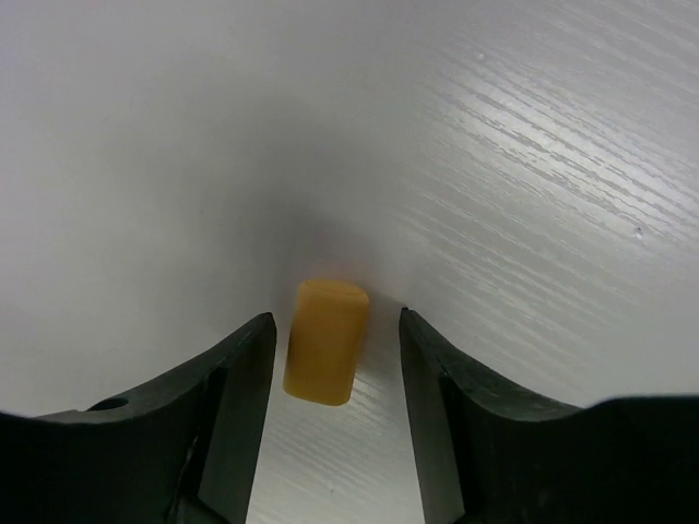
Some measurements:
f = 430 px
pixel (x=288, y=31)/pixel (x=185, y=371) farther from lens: Pixel (x=288, y=31).
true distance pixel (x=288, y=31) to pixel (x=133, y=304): 11.2 cm.
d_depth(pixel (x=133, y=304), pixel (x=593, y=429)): 12.7 cm.
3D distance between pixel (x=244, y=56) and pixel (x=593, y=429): 14.2 cm.
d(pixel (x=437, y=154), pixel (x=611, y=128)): 5.4 cm.
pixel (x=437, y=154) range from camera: 14.0 cm.
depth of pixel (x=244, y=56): 13.8 cm.
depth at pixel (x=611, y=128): 13.3 cm.
